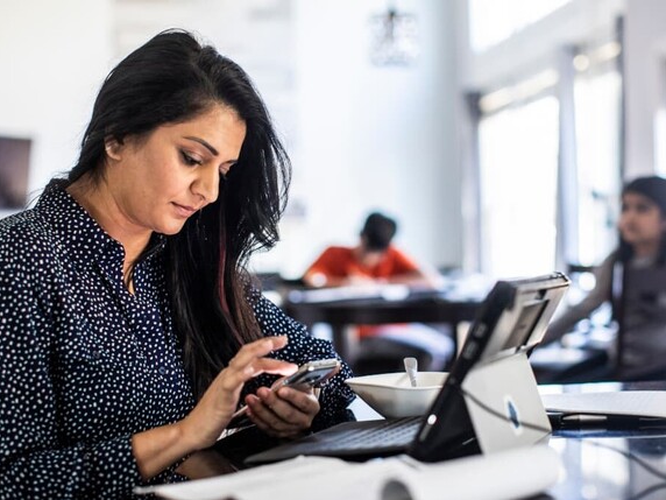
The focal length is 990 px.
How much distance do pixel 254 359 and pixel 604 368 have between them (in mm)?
2910

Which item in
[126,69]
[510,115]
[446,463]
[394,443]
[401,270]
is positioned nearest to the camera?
[446,463]

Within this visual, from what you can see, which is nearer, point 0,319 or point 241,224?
point 0,319

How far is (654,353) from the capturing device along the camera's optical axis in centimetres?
355

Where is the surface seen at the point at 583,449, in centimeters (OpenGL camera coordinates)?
(33, -26, -129)

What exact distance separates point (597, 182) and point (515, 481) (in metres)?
5.29

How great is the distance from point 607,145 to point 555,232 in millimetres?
927

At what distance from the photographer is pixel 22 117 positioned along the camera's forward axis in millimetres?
7104

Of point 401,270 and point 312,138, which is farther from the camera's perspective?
point 312,138

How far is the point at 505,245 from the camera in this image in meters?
7.74

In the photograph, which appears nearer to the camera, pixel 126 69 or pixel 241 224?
pixel 126 69

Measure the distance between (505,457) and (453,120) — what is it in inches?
297

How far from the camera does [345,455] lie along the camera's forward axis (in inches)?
47.7

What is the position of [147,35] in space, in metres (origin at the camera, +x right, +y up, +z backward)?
(-1.43, 1.65, -7.63)

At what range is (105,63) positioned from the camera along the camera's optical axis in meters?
7.46

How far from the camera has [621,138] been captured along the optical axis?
5.53 m

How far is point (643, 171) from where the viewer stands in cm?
536

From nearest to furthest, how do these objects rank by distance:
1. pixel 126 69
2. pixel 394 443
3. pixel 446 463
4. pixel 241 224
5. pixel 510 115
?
pixel 446 463
pixel 394 443
pixel 126 69
pixel 241 224
pixel 510 115

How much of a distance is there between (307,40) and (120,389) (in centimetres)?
688

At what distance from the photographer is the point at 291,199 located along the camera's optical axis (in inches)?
311

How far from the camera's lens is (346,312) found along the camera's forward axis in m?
4.78

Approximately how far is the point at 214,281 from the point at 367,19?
6.66 m

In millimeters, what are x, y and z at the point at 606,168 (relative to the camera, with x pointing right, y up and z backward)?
(1643, 491, -5914)
